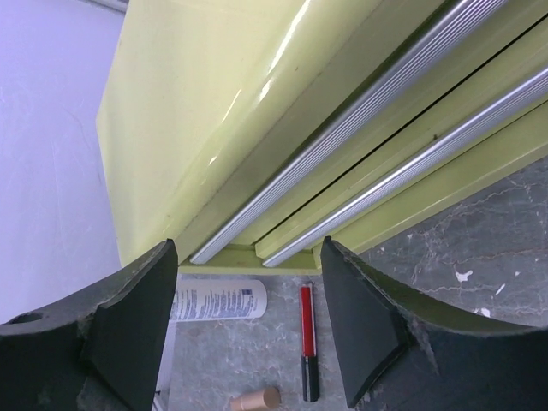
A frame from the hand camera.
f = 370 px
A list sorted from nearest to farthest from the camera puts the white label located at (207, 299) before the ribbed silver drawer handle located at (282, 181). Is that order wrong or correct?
wrong
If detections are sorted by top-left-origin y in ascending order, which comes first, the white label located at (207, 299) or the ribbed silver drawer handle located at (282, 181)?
the ribbed silver drawer handle
